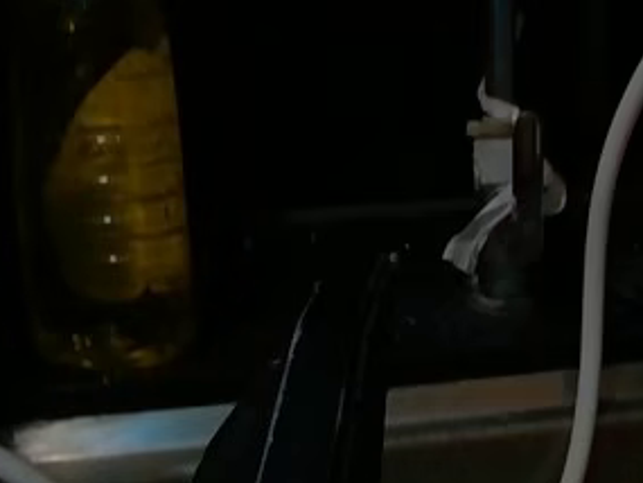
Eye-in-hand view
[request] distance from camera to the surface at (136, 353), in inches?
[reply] 18.4 in.
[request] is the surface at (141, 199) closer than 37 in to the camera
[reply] yes
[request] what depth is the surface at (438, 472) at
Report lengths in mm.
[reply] Its depth is about 435 mm.
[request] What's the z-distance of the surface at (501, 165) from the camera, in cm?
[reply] About 45.1 cm.
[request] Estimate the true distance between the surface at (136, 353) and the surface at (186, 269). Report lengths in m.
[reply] Around 0.046 m, point to point.
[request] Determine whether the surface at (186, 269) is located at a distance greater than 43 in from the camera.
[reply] no
